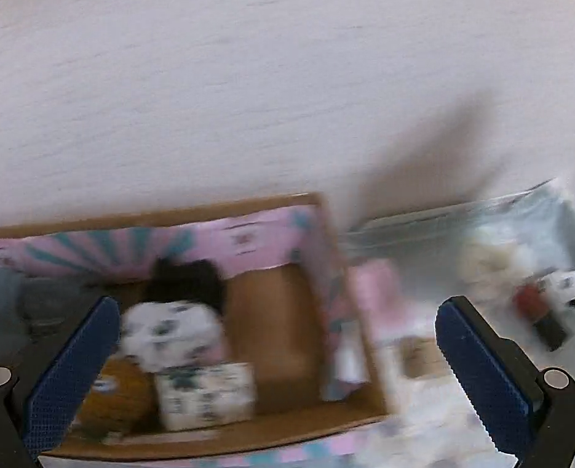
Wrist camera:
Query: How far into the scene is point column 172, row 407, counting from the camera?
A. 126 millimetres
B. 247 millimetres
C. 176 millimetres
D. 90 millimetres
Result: B
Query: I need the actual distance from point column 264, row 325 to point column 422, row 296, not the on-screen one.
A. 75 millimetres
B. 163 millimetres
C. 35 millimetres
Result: B
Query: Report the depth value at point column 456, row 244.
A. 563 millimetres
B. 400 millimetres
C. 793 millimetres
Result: B
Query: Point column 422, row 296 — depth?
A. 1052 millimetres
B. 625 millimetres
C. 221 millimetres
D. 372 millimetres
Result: D
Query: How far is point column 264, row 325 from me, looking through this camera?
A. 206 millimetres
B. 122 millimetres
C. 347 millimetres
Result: C
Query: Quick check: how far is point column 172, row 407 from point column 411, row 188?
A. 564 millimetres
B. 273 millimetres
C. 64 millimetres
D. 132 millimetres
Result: B
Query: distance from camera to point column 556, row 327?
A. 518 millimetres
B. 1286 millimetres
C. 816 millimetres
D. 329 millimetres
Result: D
